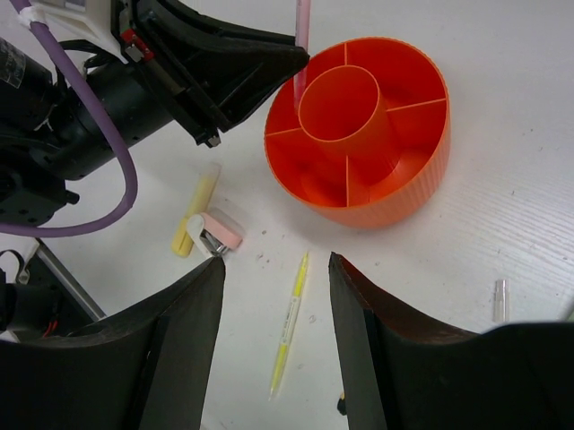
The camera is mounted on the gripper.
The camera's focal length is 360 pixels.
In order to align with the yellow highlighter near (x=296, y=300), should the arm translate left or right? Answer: right
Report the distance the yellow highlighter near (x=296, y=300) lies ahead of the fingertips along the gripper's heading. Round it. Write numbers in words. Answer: three inches
